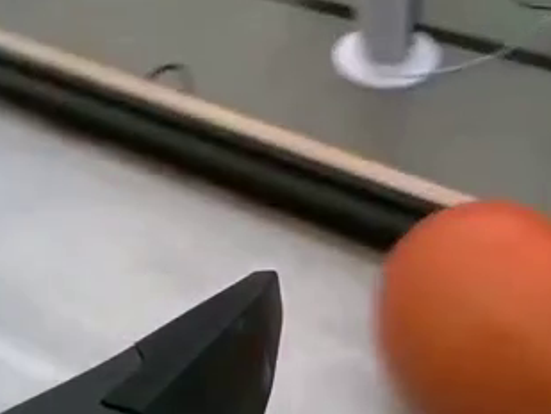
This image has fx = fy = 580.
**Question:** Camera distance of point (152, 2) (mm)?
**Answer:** 2060 millimeters

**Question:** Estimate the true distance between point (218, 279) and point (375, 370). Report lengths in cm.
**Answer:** 7.4 centimeters

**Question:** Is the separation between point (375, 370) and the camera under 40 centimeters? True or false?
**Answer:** true

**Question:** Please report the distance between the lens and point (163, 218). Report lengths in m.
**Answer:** 0.265 meters

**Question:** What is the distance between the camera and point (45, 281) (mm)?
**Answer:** 253 millimeters

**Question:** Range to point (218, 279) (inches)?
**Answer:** 9.5 inches

